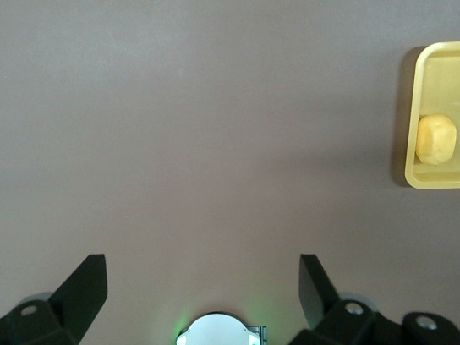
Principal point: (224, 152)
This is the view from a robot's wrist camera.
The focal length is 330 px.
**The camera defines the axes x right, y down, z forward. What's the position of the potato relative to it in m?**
(0.372, -0.023, 0.572)

